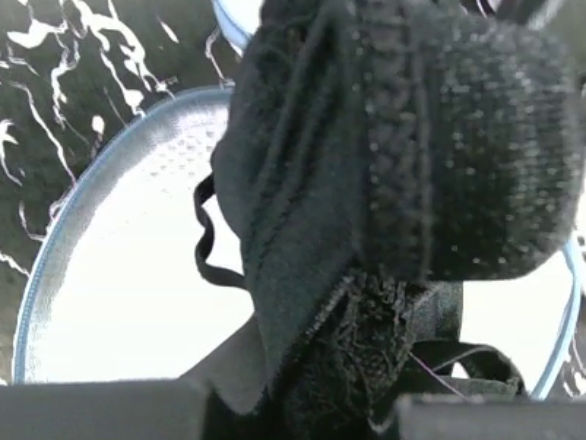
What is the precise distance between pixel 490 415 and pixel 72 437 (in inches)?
0.98

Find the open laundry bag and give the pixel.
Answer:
(124, 260)

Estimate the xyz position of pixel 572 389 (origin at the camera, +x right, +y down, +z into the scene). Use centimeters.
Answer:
(18.0, 10.9, 35.3)

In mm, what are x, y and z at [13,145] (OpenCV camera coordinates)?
(-120, -32, 253)

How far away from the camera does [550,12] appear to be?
0.15 m

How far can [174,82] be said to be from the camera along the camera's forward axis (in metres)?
0.28

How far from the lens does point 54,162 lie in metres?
0.26

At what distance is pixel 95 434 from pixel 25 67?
261mm

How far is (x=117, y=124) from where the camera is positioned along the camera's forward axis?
0.887ft

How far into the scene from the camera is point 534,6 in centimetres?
15.0

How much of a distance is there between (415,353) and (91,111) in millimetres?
217

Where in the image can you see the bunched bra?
(402, 129)

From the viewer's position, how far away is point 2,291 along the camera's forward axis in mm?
244

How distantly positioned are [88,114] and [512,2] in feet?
0.62

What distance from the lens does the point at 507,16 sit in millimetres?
165

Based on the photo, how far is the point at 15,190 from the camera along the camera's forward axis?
0.824 feet
